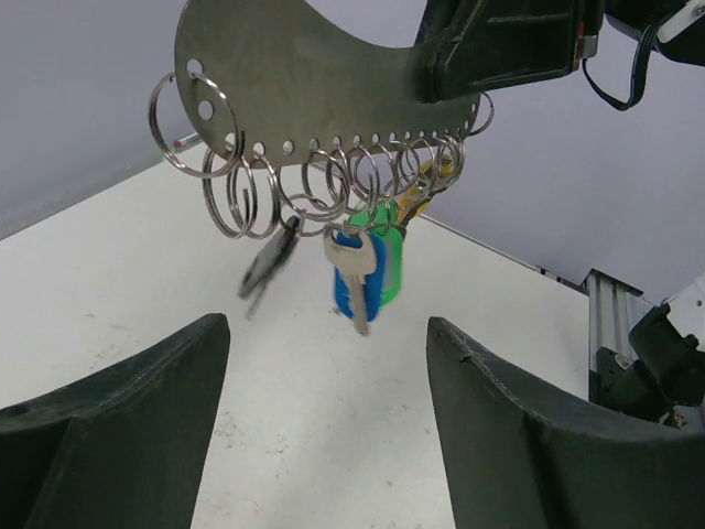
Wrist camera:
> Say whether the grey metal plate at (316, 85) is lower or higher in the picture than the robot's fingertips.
higher
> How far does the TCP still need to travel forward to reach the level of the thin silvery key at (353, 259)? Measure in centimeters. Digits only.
3.6
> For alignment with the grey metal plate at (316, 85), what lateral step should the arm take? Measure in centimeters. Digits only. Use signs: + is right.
-0.2
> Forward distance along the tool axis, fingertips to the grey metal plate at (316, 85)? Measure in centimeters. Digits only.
3.7
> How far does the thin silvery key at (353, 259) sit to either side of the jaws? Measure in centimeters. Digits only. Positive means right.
+0.9
